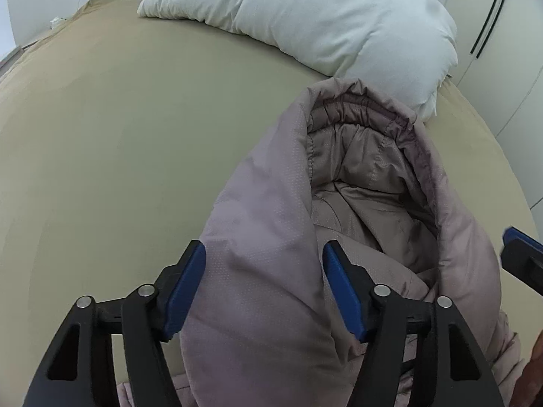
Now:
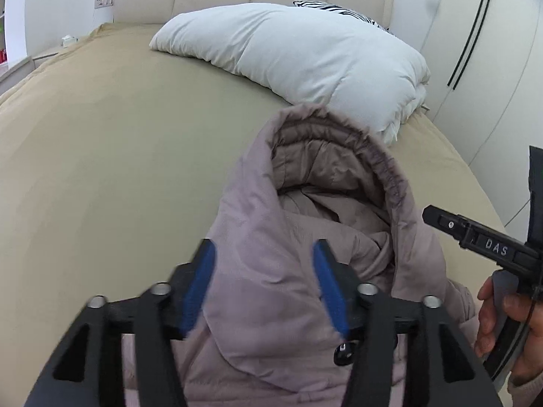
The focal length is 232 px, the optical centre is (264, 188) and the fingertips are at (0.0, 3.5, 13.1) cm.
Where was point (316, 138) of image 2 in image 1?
[350, 122]
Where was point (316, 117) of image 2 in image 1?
[350, 94]
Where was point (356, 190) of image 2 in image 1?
[402, 195]
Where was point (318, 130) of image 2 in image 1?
[352, 111]
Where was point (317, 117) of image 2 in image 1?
[352, 94]
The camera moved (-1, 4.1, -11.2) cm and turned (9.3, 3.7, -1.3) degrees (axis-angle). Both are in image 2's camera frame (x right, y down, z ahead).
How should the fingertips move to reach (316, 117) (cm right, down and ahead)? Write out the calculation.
In image 1: (350, 94)
Lens distortion: too large to triangulate
Depth ~ 25.8 cm
Right of the camera ~ 6.1 cm
Down from the camera ~ -8.3 cm
From the fingertips = (right, down, depth) - fingertips = (6.1, -8.3, 25.8) - (0.0, 3.5, 13.1) = (6.1, -11.8, 12.7) cm
Between the fingers? no
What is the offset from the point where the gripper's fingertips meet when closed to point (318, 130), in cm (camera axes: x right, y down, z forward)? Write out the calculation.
In image 1: (352, 111)
Lens distortion: too large to triangulate
Depth ~ 26.7 cm
Right of the camera ~ 6.5 cm
Down from the camera ~ -6.9 cm
From the fingertips = (right, down, depth) - fingertips = (6.5, -6.9, 26.7) - (0.0, 3.5, 13.1) = (6.5, -10.4, 13.6) cm
Between the fingers? no
